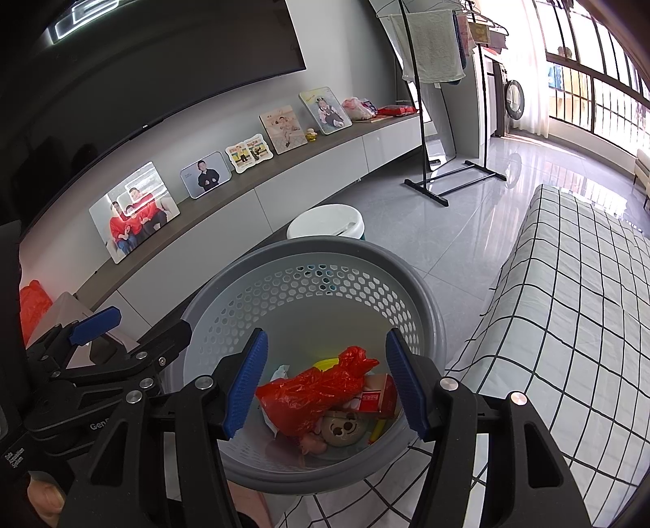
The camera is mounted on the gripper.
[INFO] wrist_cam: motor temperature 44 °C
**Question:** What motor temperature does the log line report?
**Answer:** 44 °C

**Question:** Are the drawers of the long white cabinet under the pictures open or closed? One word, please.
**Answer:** Closed

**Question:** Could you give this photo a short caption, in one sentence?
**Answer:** Robot grippers reach over a laundry basket in a bright living room.

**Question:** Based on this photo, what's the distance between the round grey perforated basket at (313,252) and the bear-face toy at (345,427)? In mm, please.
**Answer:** 257

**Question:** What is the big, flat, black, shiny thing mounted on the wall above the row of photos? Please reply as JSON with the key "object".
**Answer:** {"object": "television"}

